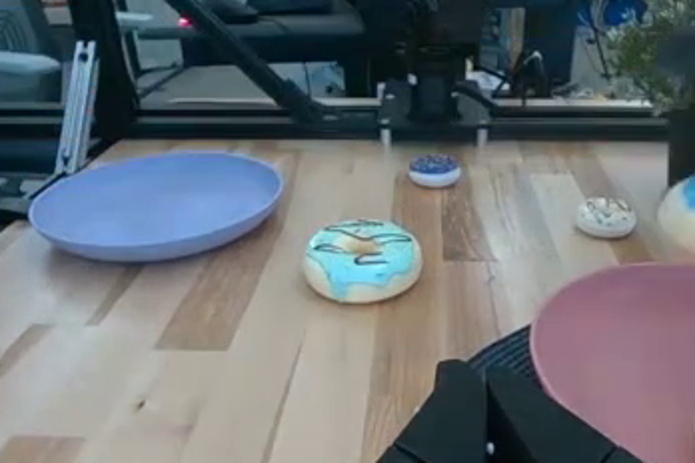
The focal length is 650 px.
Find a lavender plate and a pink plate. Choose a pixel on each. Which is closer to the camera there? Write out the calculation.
Lavender plate: pixel (144, 210), depth ≈ 54.5 cm
Pink plate: pixel (654, 330), depth ≈ 37.9 cm
Depths: 37.9 < 54.5
Closer: pink plate
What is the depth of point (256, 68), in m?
0.712
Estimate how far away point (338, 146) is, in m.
0.707
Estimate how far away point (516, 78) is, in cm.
79.8
